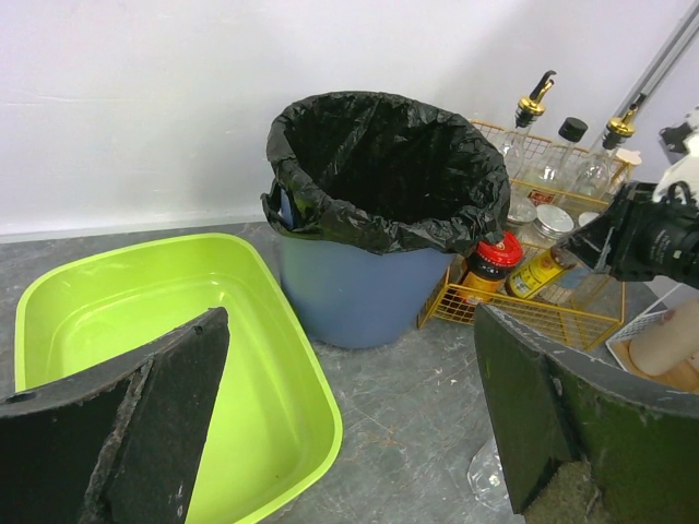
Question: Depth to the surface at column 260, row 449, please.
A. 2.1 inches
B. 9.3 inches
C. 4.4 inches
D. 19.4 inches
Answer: D

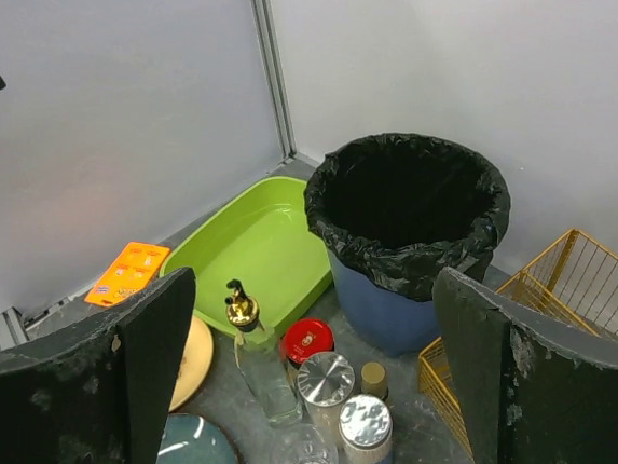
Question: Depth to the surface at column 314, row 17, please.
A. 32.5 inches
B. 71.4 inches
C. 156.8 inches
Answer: A

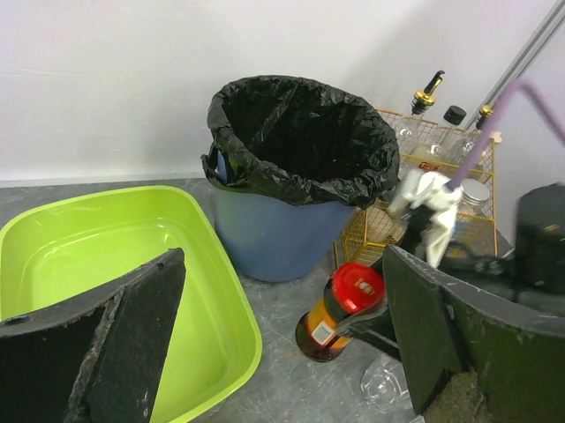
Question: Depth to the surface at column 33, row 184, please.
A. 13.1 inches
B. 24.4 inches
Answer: B

